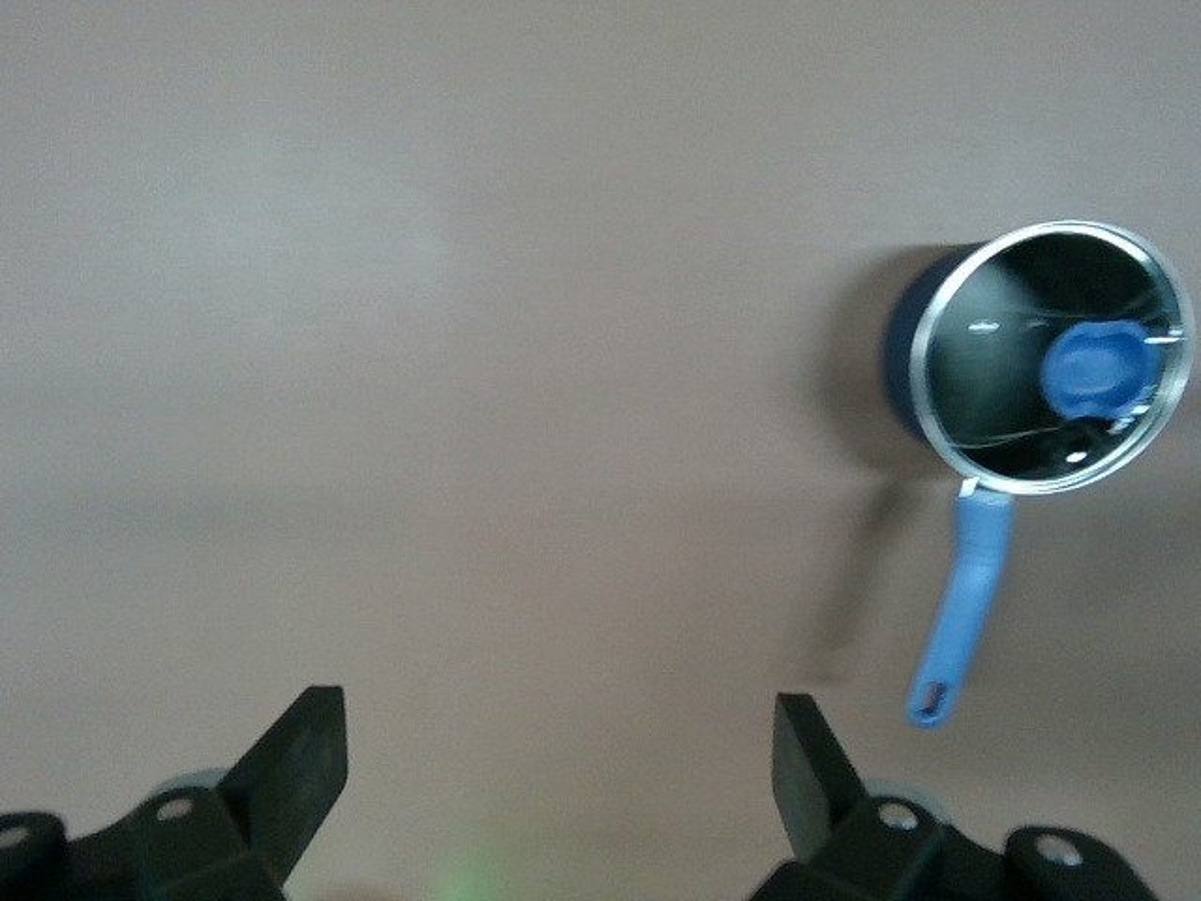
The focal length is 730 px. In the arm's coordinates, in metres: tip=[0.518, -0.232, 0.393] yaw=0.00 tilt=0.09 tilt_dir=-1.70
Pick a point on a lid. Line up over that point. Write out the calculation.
Lid: at (1048, 365)
Spot straight below the gripper: (599, 445)
Offset right in the picture ~ 0.258 m
Offset up in the picture ~ 0.063 m
Picture right, in the arm's axes = (cos(yaw), sin(yaw)) = (cos(0.00), sin(0.00)) = (1.000, 0.000)
Picture up, in the arm's axes = (-sin(yaw), cos(yaw)) = (0.000, 1.000)
Move = offset right * picture right + offset up * picture up = 0.258 * (1.000, 0.000) + 0.063 * (0.000, 1.000) = (0.258, 0.063) m
Target = tip + move = (0.518, -0.232) + (0.258, 0.063) = (0.776, -0.169) m
Distance to move = sqrt(0.258**2 + 0.063**2) = 0.266 m
Lined up before the move (within 0.02 m)? 0.266 >= 0.02, so no
